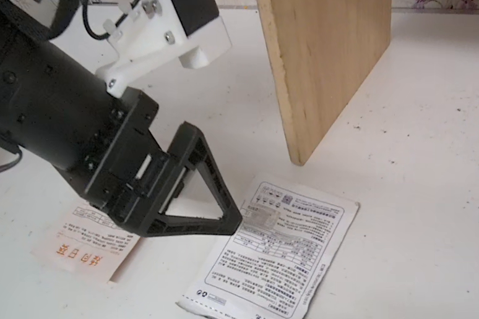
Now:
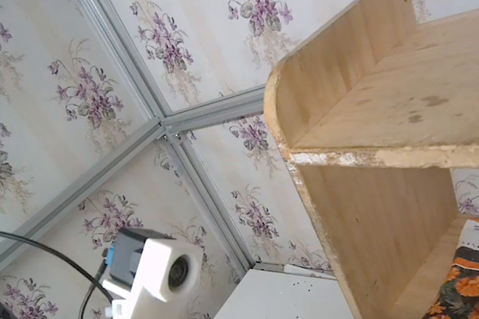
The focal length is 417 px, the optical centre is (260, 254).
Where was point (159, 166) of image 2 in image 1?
out of view
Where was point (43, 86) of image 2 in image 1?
out of view
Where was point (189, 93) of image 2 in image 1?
out of view
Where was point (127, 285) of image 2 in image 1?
moved
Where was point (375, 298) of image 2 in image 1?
out of view
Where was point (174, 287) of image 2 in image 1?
moved
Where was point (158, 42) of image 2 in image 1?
out of view
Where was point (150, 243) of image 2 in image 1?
moved
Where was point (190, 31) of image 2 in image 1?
out of view
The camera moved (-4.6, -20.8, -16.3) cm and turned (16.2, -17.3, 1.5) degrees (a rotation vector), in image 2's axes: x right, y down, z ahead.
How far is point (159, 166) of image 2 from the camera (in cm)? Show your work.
In image 1: out of view, so can't triangulate
Estimated depth ≈ 90.8 cm
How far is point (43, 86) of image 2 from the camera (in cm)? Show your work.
In image 1: out of view, so can't triangulate
Estimated depth ≈ 73.2 cm
